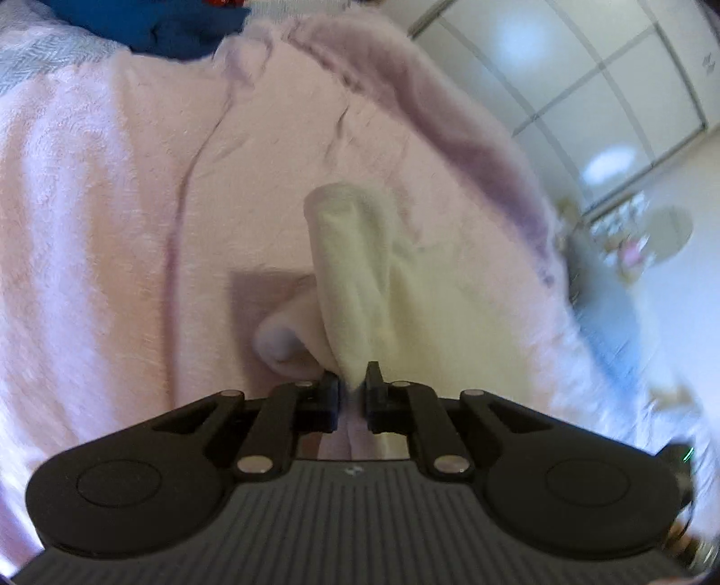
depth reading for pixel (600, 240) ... 1.654 m
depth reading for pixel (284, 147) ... 0.340 m
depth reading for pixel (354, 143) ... 0.428 m
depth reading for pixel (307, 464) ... 0.062 m
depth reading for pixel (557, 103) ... 1.497 m
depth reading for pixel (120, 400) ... 0.141 m
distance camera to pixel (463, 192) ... 0.574 m
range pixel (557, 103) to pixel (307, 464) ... 2.252 m
